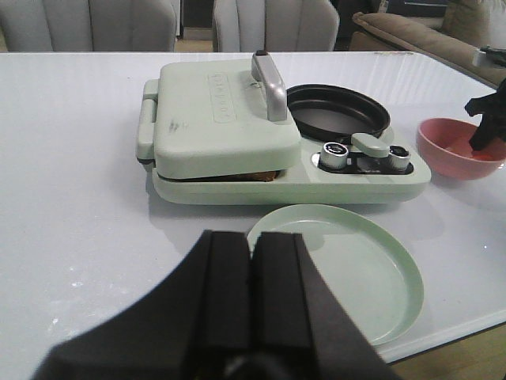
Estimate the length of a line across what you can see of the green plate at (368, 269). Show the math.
True span ≈ 17.5 cm
Edges: (279, 209), (417, 317)
Apparent span = √((417 − 279)² + (317 − 209)²) = 175 px
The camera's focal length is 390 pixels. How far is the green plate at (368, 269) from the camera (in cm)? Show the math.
Depth = focal length × true span ÷ apparent span = 390 × 17.5 ÷ 175 = 39.0 cm
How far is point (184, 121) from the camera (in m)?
0.443
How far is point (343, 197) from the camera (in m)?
0.462
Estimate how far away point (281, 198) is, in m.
0.447
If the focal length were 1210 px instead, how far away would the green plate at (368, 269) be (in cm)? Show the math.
Depth = focal length × true span ÷ apparent span = 1210 × 17.5 ÷ 175 = 121.0 cm
